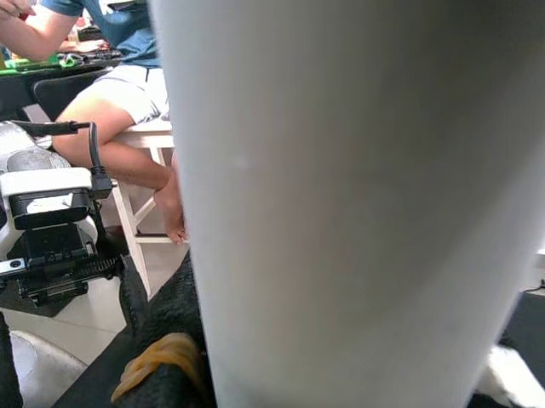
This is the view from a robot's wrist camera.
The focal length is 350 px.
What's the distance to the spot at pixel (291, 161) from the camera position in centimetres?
4.4 centimeters
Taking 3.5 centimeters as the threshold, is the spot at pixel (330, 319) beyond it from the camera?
Yes
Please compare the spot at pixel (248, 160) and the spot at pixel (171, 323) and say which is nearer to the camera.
The spot at pixel (248, 160)
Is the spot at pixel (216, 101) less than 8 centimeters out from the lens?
Yes
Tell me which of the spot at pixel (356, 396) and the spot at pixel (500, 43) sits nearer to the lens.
The spot at pixel (500, 43)
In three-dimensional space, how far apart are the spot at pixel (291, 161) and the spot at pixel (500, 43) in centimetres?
2.6 centimeters
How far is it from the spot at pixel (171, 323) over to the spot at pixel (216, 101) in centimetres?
4.5 centimeters
